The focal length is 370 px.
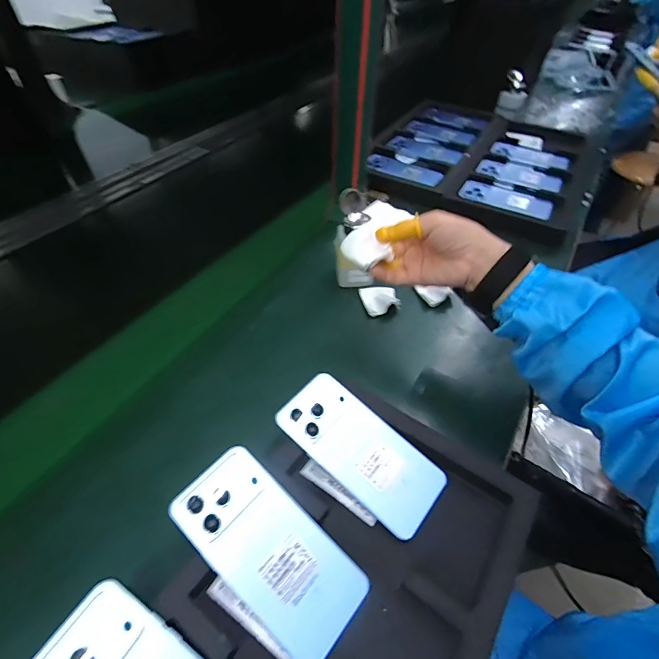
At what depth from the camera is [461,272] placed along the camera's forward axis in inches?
14.33

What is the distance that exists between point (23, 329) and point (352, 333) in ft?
3.168

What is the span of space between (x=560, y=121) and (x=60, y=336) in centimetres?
146.9

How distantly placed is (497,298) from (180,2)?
48.99 inches

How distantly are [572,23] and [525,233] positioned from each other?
127.0cm

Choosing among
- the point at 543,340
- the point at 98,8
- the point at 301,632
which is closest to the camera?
the point at 301,632

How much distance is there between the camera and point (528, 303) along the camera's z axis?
1.092ft

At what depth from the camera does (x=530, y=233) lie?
63.7 centimetres

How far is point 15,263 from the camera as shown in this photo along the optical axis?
0.981 m

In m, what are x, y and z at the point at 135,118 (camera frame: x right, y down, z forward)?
(-0.669, -0.730, 1.286)

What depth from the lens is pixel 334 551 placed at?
309mm

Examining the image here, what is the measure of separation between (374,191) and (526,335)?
0.507 metres

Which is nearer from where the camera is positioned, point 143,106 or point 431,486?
point 431,486

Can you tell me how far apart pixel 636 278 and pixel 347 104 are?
0.655 metres

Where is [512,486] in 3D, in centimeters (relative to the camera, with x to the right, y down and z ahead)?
(16.5, 14.2, 33.5)

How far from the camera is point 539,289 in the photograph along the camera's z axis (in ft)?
1.090

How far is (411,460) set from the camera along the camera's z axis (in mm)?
360

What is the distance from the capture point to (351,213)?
490mm

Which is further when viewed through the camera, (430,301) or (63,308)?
(63,308)

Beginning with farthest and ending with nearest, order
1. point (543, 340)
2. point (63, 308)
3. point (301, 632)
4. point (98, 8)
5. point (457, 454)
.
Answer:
point (98, 8) > point (63, 308) > point (457, 454) > point (543, 340) > point (301, 632)

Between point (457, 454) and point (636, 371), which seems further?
point (457, 454)

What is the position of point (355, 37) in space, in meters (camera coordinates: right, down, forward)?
(0.031, -0.358, 0.456)

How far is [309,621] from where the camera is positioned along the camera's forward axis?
281mm
